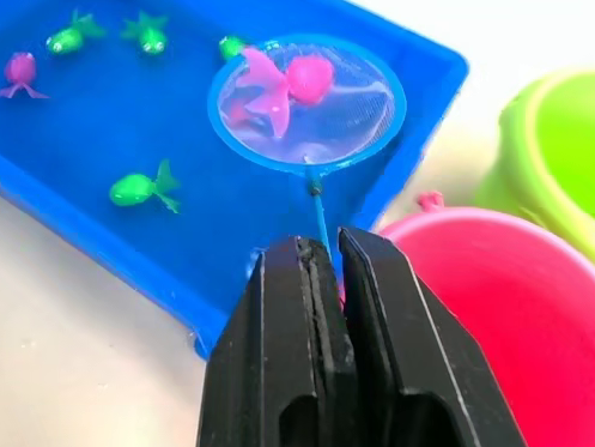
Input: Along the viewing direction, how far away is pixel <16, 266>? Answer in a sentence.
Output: Measured from the camera, pixel <16, 266> is 251mm away.
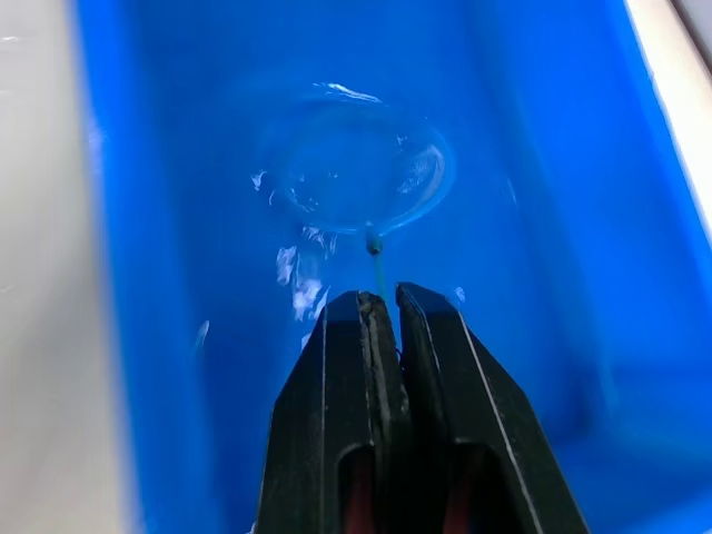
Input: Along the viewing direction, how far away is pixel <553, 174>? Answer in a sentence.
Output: Measured from the camera, pixel <553, 174> is 189mm away.
